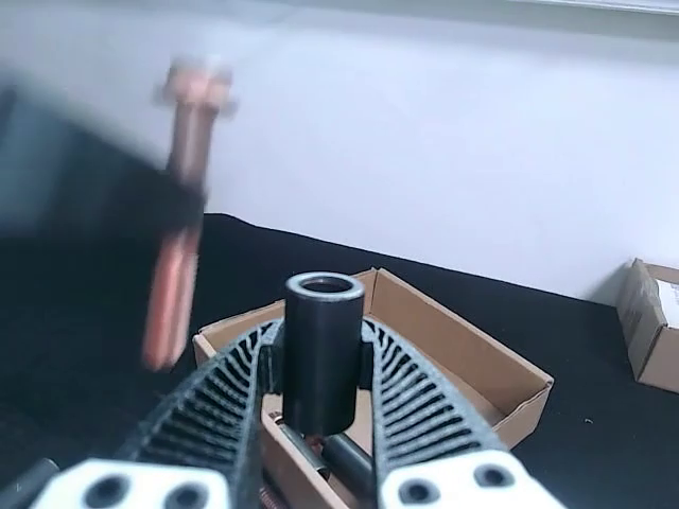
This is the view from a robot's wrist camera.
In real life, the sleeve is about 4.2 cm long.
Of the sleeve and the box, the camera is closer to the sleeve.
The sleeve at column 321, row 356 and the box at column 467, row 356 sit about 24.2 cm from each other.
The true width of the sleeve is 2.0 cm.
